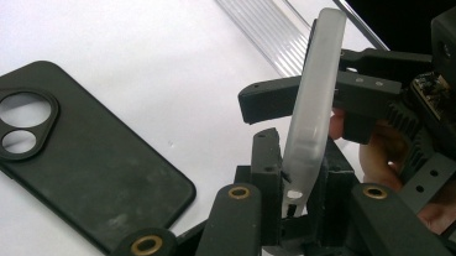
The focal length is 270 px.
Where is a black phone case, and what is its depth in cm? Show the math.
Pixel: (93, 167)
Edges: (43, 200), (115, 117)
Size in pixels = √((115 - 43)² + (200 - 117)²) = 110 px
Actual size ≈ 7.6 cm
Distance from the camera = focal length · actual size / size in pixels = 270 · 7.6 / 110 = 18.7 cm
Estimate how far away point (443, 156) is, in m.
0.12
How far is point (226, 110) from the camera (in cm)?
27.7
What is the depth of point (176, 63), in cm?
27.5
